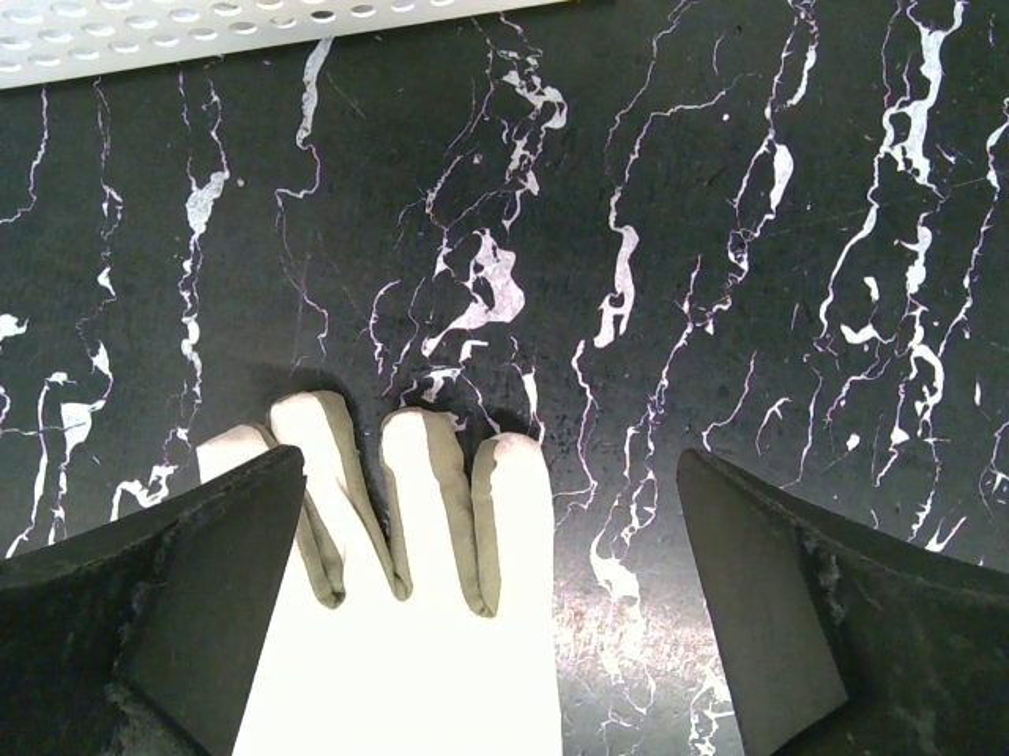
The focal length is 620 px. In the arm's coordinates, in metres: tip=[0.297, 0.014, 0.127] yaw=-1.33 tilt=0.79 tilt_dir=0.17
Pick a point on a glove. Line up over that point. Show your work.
Glove: pixel (412, 616)
Going straight down, the gripper lands at: (475, 404)
Error right in the image ≈ -0.029 m
Error up in the image ≈ -0.092 m
Image right, in the arm's axes = (cos(yaw), sin(yaw)) = (cos(-1.33), sin(-1.33)) = (0.238, -0.971)
Image up, in the arm's axes = (-sin(yaw), cos(yaw)) = (0.971, 0.238)
Move = error right × image right + error up × image up = -0.029 × (0.238, -0.971) + (-0.092) × (0.971, 0.238) = (-0.096, 0.006) m
New position = tip + move = (0.297, 0.014) + (-0.096, 0.006) = (0.201, 0.020) m
Length of the move = √((-0.096)² + 0.006²) = 0.096 m
Lined up already (within 0.02 m)? 0.096 ≥ 0.02, so no
